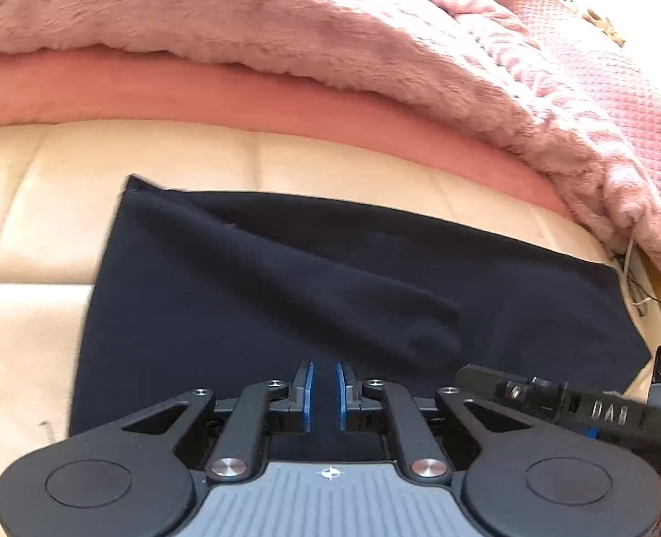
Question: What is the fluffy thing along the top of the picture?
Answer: It is a pink fleece blanket.

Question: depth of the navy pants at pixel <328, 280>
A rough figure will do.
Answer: ~21 cm

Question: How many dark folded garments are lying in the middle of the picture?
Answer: Just one.

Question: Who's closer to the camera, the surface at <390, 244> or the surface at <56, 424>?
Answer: the surface at <56, 424>

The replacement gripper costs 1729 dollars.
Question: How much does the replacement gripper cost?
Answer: The replacement gripper costs 1729 dollars.

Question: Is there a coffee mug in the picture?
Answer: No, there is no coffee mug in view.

